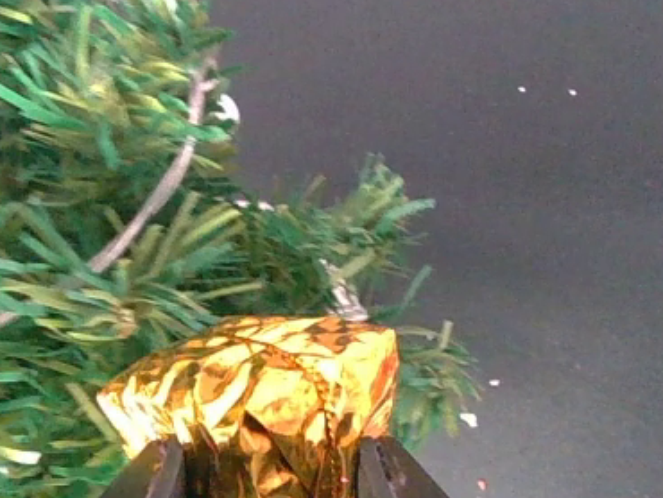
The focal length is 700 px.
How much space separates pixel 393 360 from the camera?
0.101m

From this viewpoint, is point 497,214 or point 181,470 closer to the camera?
point 181,470

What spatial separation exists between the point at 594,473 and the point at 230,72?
0.232 m

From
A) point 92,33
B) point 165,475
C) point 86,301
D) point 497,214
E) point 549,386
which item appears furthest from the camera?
point 497,214

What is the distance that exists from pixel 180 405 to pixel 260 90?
0.985 feet

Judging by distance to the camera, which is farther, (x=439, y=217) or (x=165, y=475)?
(x=439, y=217)

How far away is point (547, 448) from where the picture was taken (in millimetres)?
282

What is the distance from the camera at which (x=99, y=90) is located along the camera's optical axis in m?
0.107

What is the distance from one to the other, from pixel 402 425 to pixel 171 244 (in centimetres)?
6.0

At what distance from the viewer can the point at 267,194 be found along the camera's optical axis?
35.1 centimetres

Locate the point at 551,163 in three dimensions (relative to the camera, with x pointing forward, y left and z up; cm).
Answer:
(30.7, -9.2, 3.6)

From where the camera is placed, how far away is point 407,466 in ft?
0.270

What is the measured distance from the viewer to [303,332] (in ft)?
0.322

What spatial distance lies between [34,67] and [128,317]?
45mm

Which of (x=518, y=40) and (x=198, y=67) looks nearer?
(x=198, y=67)

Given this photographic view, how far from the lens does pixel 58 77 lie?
0.361 feet

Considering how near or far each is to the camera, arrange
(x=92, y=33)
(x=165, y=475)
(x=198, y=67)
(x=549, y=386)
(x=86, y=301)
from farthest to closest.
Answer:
(x=549, y=386) → (x=198, y=67) → (x=92, y=33) → (x=86, y=301) → (x=165, y=475)

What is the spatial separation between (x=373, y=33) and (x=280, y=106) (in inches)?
2.33

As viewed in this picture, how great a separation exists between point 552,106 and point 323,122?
0.348ft

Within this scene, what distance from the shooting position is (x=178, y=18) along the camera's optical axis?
0.480 feet

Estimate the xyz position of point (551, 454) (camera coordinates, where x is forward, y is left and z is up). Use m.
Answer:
(0.281, -0.083, -0.078)

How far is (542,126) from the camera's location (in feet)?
1.023

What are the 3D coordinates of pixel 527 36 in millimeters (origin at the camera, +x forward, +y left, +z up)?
(324, -88, 96)
